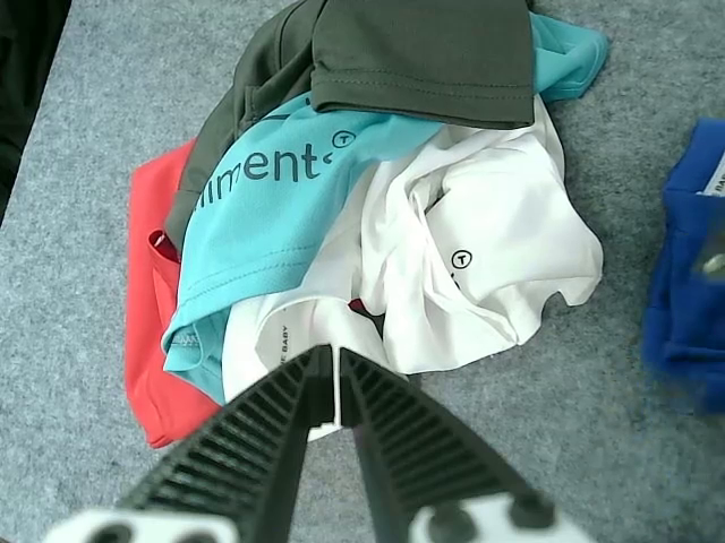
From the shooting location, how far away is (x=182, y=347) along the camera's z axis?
24.2 centimetres

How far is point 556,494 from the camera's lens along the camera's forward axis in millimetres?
268

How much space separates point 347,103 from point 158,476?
0.614 ft

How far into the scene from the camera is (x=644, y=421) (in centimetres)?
26.3

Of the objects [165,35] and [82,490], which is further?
[165,35]

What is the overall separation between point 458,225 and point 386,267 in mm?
47

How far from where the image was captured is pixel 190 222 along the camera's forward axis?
25.0cm

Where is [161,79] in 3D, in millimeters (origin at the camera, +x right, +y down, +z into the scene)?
(-147, -143, 380)

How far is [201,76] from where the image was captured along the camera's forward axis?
1.215 ft

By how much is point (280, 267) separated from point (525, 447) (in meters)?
0.17

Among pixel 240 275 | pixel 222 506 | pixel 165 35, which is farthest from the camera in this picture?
pixel 165 35

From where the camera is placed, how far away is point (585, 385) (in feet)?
0.90

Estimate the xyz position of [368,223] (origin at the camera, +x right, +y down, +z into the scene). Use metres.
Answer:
(0.004, -0.024, 0.250)

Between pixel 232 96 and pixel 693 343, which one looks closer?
pixel 693 343

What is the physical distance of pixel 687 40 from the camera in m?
0.29

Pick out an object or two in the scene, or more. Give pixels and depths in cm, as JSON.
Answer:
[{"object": "dark olive shirt", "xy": [419, 58], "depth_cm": 23.8}, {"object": "crumpled white shirt", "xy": [487, 250], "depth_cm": 26.2}, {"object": "teal shirt", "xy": [273, 192], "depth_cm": 22.6}, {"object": "red shirt", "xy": [153, 294], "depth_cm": 31.0}]

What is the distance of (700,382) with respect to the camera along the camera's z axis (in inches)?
10.14

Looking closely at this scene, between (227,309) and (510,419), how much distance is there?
162 millimetres
